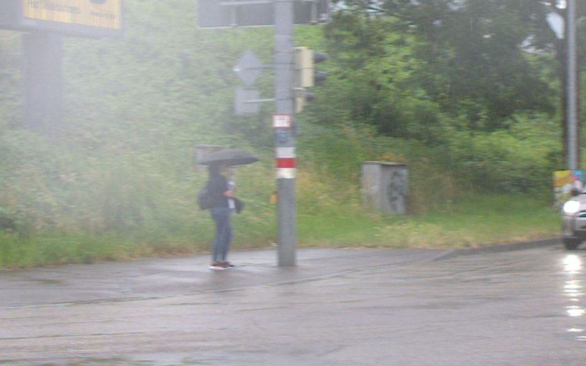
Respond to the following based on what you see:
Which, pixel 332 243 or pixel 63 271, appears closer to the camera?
pixel 63 271

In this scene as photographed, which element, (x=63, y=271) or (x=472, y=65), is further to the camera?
(x=472, y=65)

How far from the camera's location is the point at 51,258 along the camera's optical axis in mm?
29852

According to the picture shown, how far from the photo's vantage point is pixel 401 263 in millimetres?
31642

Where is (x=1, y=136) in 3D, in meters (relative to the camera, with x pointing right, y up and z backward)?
(-4.59, 0.72, -33.15)

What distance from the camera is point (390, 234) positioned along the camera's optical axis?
1411 inches

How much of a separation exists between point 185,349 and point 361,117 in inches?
1487

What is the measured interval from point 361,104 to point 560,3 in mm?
7747

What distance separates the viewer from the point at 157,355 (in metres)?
15.2

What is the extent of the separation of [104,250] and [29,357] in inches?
597

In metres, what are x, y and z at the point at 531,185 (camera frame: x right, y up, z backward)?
(5.83, -0.05, -51.60)

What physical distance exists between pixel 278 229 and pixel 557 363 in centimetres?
2180

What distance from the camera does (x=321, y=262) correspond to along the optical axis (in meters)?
30.9

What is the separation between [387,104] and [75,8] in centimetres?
1931

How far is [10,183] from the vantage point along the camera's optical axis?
31.0m

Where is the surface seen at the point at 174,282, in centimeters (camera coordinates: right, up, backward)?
(-153, -127, -2723)

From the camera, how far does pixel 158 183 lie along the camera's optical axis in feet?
111

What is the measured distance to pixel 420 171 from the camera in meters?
44.9

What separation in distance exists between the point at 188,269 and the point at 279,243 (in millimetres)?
6107

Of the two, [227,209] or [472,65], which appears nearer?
[227,209]

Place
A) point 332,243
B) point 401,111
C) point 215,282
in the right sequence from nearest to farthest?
point 215,282, point 332,243, point 401,111

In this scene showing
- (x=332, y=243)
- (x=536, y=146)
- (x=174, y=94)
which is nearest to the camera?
(x=332, y=243)

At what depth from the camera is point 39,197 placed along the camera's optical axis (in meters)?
31.1
